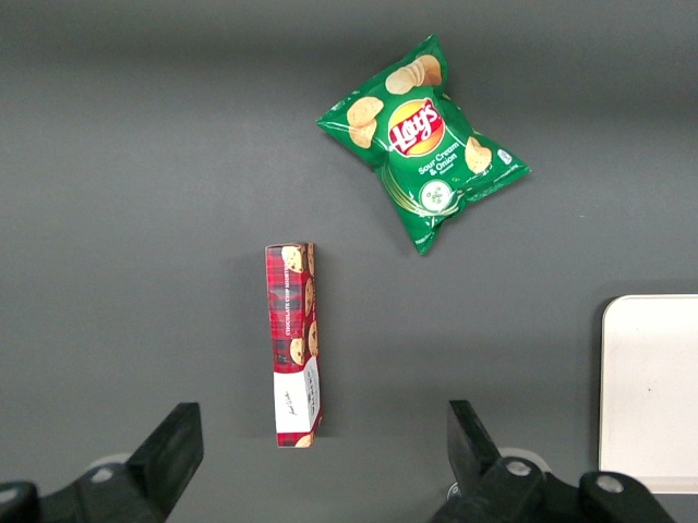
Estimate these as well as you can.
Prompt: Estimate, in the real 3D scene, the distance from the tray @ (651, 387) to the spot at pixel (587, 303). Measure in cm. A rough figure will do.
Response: It comes to 14 cm.

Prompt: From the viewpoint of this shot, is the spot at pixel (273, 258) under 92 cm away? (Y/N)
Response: Y

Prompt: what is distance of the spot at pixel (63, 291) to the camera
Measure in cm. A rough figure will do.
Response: 57 cm.

